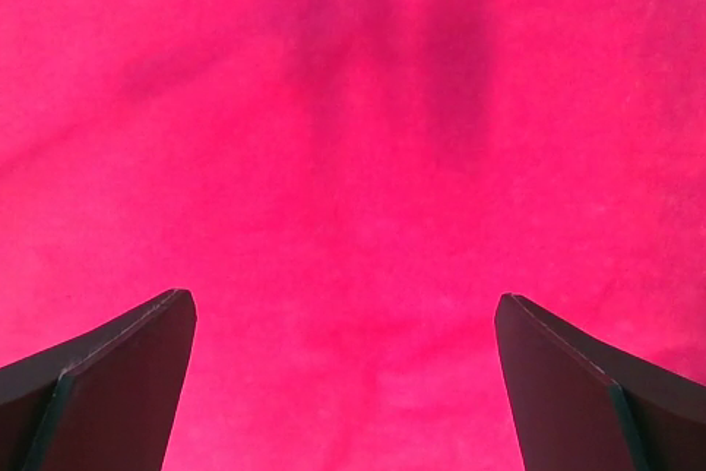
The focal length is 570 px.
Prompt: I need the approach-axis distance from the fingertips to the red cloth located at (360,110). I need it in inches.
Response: About 4.0 in

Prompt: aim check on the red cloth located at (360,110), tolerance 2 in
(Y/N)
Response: Y

